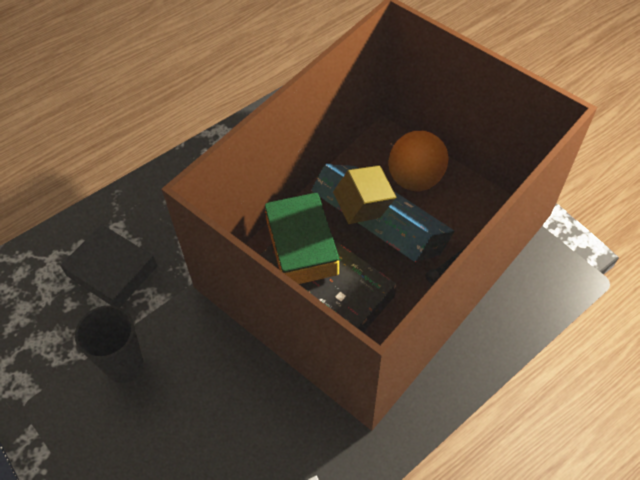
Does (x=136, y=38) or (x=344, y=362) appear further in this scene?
(x=136, y=38)

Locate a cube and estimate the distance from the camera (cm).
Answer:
(364, 194), 89.4 cm

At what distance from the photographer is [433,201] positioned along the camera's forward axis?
106.1cm

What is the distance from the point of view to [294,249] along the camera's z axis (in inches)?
36.38

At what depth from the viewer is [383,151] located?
1111 mm

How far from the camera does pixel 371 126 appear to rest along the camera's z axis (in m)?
1.137

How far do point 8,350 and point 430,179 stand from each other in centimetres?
59.1

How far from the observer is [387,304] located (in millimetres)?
969

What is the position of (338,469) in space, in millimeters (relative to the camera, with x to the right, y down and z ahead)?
(21, 264, 867)

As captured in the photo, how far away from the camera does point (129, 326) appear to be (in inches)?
35.04

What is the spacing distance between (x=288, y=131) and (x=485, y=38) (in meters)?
1.332

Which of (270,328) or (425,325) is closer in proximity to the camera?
(425,325)

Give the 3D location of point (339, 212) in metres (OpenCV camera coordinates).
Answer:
(0.027, -0.038, 1.054)

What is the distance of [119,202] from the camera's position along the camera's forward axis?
1075 millimetres

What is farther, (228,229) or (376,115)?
(376,115)

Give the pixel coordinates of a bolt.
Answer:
(440, 270)

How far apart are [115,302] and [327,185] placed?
1.021 ft

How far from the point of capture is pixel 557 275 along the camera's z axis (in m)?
0.998

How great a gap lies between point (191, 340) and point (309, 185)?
0.923 feet
